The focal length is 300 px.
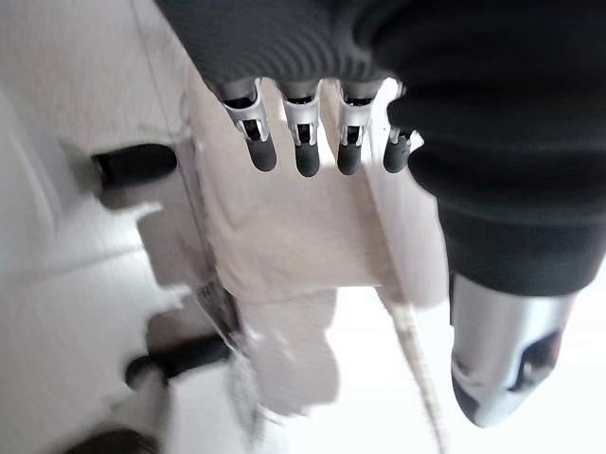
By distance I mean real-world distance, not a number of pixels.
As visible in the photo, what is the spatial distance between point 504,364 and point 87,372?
72.4 centimetres

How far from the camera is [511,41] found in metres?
0.065

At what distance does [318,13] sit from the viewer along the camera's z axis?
0.068 m

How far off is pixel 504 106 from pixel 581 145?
20 millimetres

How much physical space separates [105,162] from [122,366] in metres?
0.396

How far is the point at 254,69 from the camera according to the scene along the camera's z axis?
4.22 inches

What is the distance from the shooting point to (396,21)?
77 millimetres

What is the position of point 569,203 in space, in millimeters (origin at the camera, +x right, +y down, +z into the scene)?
(69, -11, 79)

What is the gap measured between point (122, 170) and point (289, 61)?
542 mm

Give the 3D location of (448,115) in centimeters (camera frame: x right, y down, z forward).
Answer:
(3.9, -3.6, 8.3)

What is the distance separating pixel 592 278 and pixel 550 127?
6.3 cm

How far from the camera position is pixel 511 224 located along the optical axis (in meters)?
0.094

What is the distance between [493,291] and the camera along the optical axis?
0.117 m

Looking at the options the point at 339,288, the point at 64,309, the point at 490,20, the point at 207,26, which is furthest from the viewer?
the point at 64,309

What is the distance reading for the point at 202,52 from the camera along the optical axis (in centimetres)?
10.4

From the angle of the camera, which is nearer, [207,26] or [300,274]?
[207,26]

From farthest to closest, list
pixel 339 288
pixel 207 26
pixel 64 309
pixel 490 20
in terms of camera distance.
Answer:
pixel 64 309 → pixel 339 288 → pixel 207 26 → pixel 490 20

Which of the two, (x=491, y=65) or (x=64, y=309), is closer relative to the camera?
(x=491, y=65)

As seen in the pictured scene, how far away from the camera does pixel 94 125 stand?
539mm

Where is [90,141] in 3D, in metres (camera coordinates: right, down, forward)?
(-0.399, -0.187, 0.540)

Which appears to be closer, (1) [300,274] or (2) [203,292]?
(1) [300,274]

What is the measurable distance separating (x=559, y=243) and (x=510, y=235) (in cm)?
1.3

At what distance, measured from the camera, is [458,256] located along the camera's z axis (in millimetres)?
119
